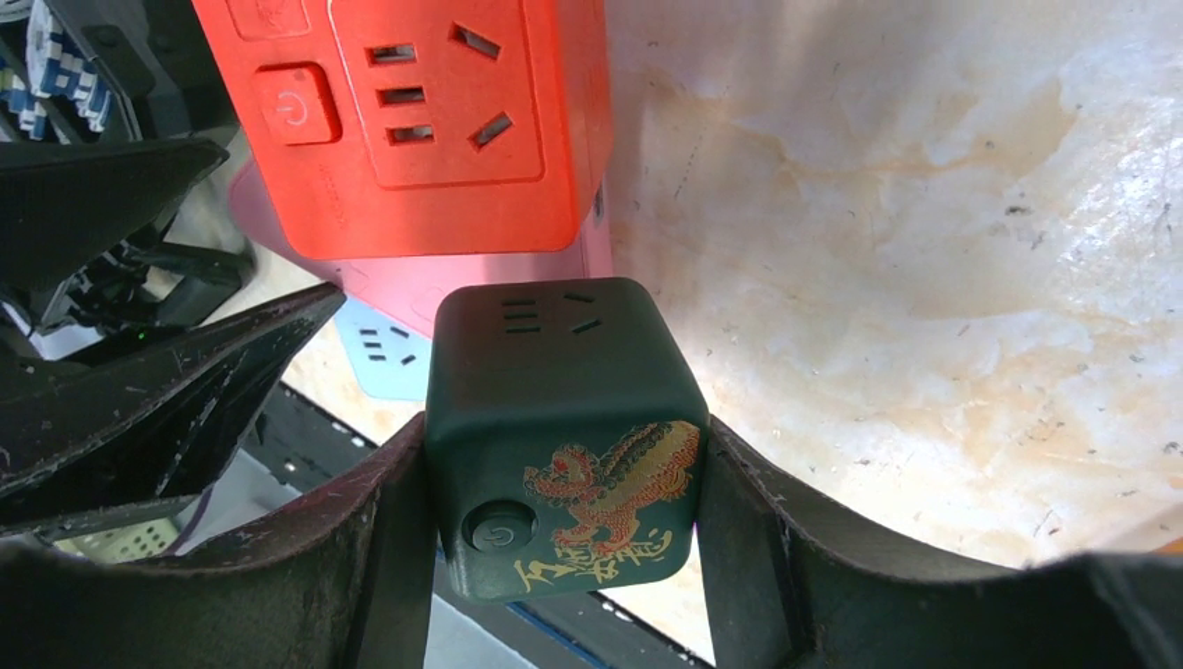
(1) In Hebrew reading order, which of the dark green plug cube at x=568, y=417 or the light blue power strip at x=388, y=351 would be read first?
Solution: the dark green plug cube
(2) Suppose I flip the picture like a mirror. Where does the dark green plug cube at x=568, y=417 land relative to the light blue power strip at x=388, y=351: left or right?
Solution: left
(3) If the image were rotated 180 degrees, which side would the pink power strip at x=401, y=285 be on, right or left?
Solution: right
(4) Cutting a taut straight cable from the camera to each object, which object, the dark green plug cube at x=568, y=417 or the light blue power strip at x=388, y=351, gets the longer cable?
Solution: the light blue power strip
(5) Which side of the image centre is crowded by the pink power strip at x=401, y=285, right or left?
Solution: left
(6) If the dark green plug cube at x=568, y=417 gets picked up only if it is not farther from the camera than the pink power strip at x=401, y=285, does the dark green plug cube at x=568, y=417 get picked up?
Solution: yes
